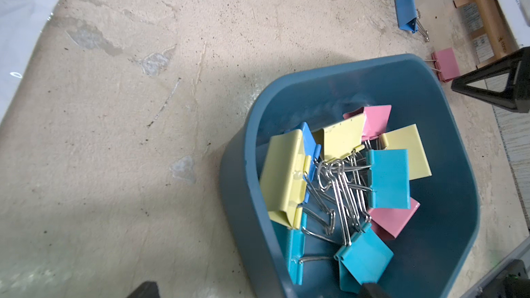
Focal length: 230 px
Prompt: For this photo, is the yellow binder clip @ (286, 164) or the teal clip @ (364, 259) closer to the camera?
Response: yellow binder clip

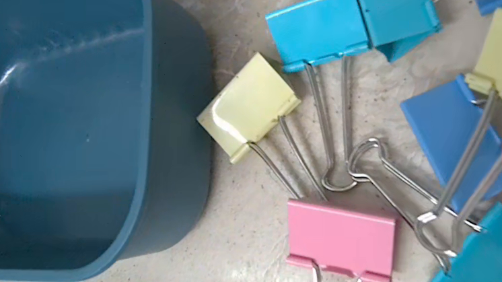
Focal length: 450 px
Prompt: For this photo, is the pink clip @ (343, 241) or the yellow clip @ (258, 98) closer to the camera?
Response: pink clip

